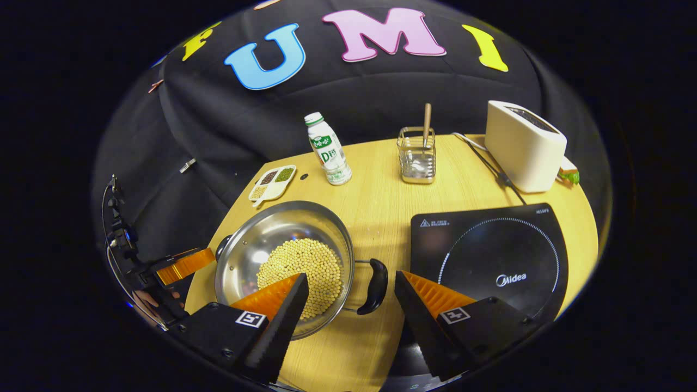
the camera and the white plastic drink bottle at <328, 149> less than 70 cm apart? yes
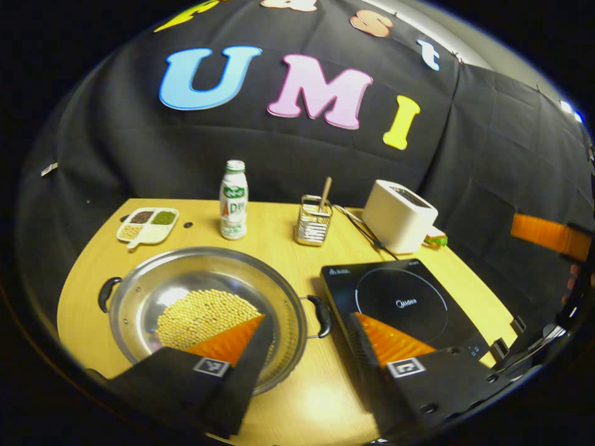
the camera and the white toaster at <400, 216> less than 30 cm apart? no
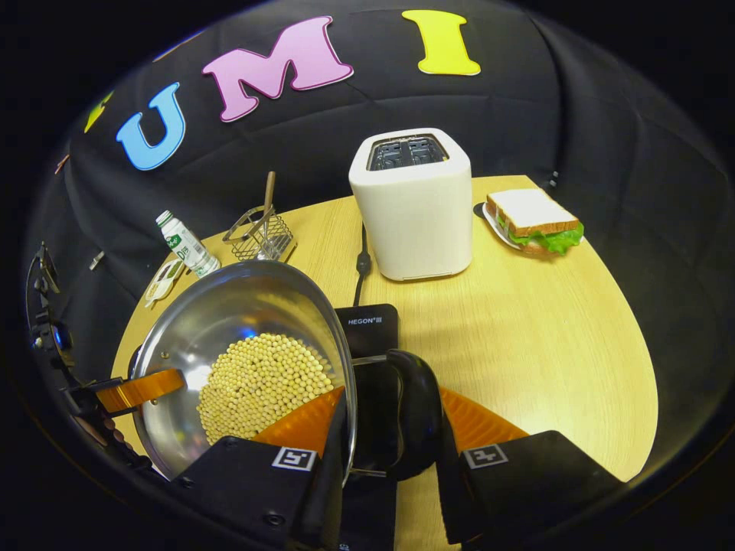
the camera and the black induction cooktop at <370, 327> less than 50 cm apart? yes
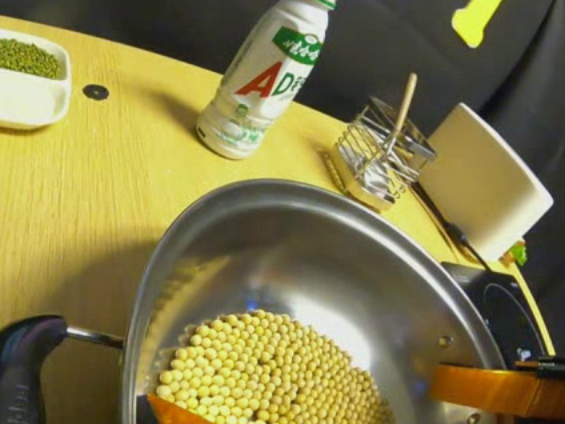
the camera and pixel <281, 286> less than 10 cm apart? no
